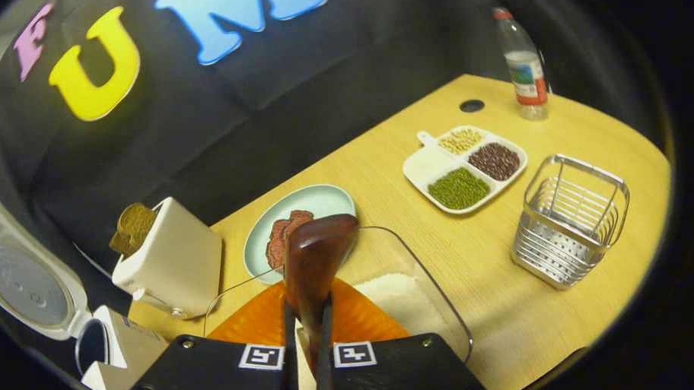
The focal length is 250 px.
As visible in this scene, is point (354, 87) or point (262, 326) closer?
point (262, 326)

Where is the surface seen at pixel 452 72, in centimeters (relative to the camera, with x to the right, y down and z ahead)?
(33.0, -39.2, 59.0)

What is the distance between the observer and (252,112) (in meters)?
0.510

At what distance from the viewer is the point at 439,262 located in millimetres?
262

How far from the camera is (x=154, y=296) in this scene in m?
0.260

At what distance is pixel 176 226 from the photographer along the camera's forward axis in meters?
0.343

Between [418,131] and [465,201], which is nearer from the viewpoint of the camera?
[465,201]

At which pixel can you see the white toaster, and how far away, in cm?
[174,267], 28.6 cm

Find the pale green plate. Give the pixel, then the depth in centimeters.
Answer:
(304, 210), 43.4 centimeters

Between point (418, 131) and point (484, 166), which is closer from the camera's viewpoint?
point (484, 166)

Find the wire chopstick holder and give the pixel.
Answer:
(570, 217)

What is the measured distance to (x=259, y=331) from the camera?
7.9 centimetres

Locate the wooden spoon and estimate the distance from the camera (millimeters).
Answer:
(315, 255), 84 millimeters

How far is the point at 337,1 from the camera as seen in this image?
41.1 cm

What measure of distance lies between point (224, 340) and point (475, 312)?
229mm

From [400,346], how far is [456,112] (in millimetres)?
521

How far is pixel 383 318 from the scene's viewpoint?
95 millimetres

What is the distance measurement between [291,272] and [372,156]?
1.400 feet

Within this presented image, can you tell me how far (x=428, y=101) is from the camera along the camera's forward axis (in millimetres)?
561

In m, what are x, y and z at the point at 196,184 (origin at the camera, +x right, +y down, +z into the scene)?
(-0.391, -0.026, 0.556)

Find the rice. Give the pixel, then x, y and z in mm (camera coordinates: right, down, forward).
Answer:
(399,301), at (63, 135, 248)

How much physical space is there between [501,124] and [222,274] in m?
0.610
